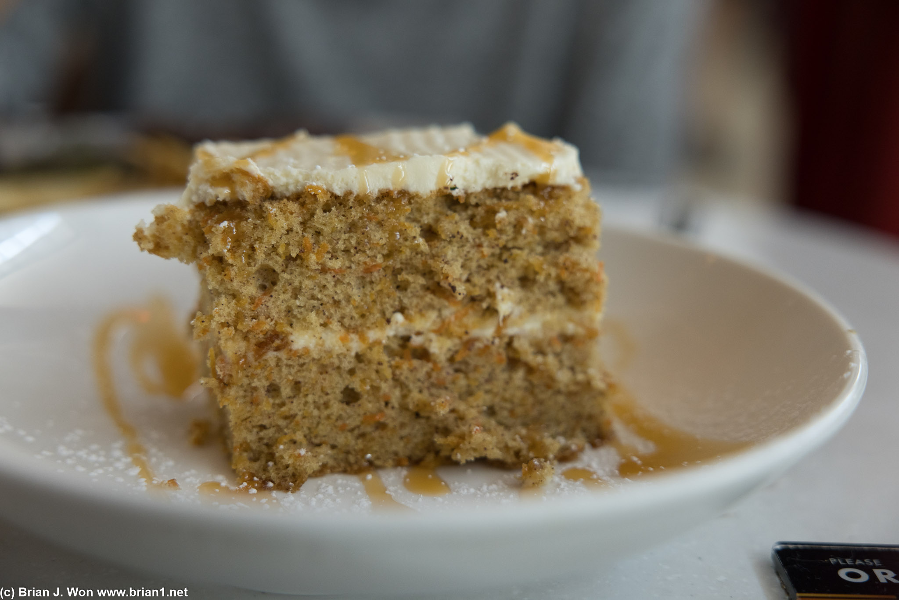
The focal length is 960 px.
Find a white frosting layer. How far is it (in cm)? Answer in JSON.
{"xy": [379, 164], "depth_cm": 17.4}
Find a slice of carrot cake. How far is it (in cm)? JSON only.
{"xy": [393, 299], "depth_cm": 18.1}
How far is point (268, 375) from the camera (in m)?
0.178
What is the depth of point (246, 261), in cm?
17.2
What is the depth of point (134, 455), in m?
0.179
